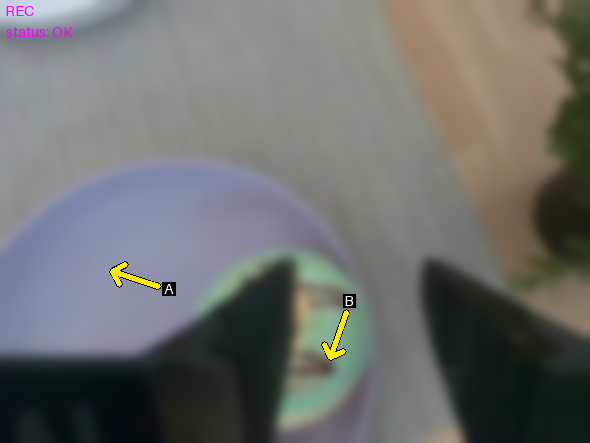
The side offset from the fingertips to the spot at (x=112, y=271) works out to 125 mm to the left.
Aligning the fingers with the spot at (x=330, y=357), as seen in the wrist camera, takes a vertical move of 55 mm down.
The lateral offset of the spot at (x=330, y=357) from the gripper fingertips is 7 mm to the left.
